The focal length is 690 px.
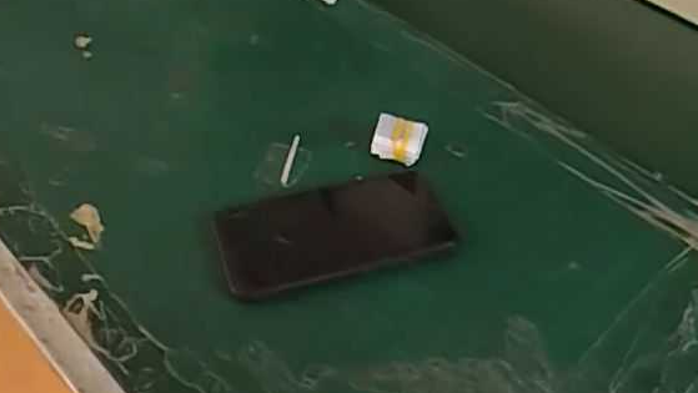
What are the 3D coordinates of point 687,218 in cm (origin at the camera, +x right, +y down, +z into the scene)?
(25.4, 1.7, 52.0)

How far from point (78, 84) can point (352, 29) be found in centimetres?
25.4

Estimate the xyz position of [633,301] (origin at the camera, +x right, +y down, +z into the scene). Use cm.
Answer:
(19.2, 7.1, 46.8)

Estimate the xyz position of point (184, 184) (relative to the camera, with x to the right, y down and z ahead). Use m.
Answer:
(-0.122, -0.009, 0.513)

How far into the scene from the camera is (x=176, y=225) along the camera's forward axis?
1.581 feet

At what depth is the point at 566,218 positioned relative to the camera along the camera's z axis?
20.22 inches

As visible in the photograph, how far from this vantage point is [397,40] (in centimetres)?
66.7

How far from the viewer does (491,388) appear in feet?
1.37

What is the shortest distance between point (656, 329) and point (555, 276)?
7.1cm

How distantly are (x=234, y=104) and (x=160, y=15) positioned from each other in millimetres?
153

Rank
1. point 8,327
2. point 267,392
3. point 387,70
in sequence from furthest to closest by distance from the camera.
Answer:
1. point 8,327
2. point 387,70
3. point 267,392

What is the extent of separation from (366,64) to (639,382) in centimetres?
34.7

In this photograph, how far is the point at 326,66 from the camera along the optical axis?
0.61 meters

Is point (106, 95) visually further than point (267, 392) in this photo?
Yes

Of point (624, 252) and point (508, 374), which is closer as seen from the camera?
point (508, 374)

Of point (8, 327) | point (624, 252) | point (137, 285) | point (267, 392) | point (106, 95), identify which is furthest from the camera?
point (8, 327)

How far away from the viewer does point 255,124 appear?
55.2 cm

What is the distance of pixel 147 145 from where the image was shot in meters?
0.53

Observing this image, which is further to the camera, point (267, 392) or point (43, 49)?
point (43, 49)

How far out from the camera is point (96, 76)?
1.892ft

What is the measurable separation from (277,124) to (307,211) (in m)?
0.11

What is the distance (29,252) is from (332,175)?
0.718 feet

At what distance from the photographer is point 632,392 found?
42.3 centimetres
